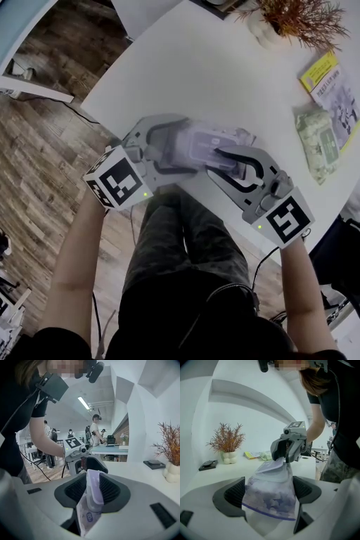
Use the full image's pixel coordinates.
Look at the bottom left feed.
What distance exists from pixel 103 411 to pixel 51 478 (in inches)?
179.33

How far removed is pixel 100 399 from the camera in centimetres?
209.3

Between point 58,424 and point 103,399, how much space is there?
4339mm

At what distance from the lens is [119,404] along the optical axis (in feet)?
3.740

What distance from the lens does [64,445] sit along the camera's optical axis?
18.4 cm

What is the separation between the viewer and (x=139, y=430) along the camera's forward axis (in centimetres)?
34.7

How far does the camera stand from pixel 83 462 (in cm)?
20.2

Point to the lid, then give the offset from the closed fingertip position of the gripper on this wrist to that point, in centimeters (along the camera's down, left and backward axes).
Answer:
[94,488], offset (3.5, -1.0, 0.4)

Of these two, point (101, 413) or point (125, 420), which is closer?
point (125, 420)

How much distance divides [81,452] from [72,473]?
8.7 centimetres

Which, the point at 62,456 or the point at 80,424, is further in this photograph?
the point at 80,424

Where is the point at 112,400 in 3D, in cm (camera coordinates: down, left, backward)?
(-246.2, -107.4, -191.7)

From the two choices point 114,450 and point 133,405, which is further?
point 114,450

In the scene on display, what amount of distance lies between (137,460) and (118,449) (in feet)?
1.615

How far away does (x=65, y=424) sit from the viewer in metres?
4.588

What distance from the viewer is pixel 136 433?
41.3 centimetres

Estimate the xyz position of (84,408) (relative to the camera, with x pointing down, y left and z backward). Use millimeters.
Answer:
(-2820, 433, -3082)

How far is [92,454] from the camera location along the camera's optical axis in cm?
23.2
